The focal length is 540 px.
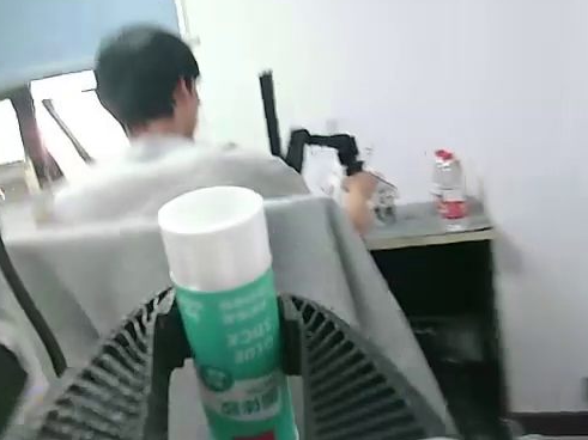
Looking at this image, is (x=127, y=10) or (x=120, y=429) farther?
(x=127, y=10)

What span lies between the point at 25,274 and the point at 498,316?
4.784 feet

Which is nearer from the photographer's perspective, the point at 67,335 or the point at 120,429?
the point at 120,429

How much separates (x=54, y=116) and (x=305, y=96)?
1147 millimetres

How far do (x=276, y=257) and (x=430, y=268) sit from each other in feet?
4.028

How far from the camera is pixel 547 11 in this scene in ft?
4.922

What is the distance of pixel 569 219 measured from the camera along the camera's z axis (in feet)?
5.140

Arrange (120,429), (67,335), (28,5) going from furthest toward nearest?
(28,5), (67,335), (120,429)

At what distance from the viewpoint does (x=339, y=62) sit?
6.273ft

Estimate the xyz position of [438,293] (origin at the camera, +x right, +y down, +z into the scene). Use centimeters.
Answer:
(46.4, 23.6, 177.9)

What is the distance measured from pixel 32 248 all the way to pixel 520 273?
1441 mm

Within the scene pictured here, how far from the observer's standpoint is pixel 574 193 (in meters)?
1.542

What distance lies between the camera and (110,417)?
88 millimetres

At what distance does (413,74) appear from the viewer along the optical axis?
5.993 ft

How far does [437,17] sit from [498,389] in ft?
3.937

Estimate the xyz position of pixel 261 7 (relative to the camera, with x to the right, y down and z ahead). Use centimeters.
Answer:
(-11.7, -77.2, 195.2)

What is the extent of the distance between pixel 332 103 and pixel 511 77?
0.602 meters

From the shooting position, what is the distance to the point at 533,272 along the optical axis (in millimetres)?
1653

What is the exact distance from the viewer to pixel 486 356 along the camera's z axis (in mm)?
1775

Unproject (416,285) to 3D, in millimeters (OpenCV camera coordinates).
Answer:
(395, 211, 1790)

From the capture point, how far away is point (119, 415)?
0.089 meters

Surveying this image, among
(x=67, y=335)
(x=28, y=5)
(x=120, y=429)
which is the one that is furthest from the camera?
(x=28, y=5)
